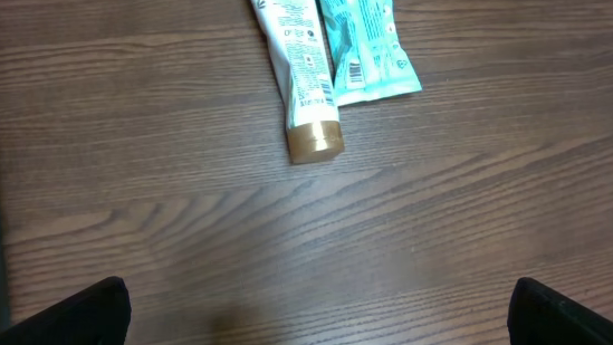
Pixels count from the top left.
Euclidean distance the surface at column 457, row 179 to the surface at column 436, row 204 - 0.035 m.
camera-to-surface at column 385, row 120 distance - 0.360 m.
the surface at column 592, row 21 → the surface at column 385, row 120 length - 0.267 m.
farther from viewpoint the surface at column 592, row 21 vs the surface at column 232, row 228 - The surface at column 592, row 21.
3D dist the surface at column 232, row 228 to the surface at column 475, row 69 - 0.294 m.
